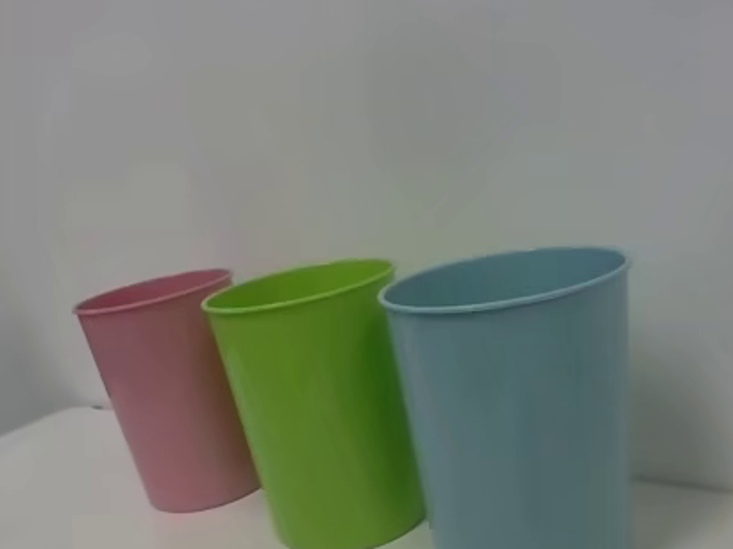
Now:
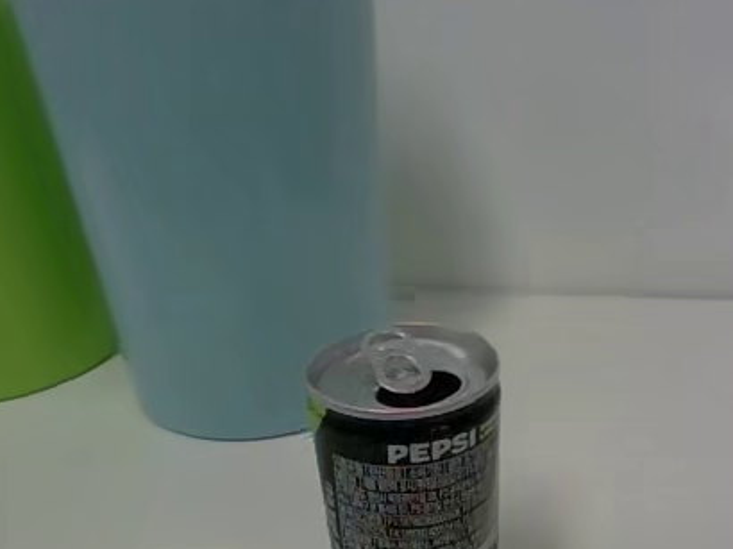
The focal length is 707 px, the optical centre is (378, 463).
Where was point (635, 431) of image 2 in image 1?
out of view
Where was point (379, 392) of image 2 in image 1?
out of view
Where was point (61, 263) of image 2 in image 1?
[395, 463]
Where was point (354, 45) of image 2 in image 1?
[612, 360]
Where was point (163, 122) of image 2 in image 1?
[478, 419]
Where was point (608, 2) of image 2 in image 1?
out of view
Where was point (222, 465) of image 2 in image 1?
out of view
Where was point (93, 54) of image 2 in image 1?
[439, 381]
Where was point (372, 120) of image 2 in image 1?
[625, 398]
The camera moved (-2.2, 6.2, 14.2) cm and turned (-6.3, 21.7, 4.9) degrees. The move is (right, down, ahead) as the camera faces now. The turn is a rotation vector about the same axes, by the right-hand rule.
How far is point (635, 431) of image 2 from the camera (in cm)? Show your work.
Same point in image 1: out of view, so can't triangulate
Estimated depth ≈ 33.7 cm
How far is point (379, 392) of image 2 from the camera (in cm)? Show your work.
Same point in image 1: out of view, so can't triangulate
Estimated depth ≈ 18.4 cm
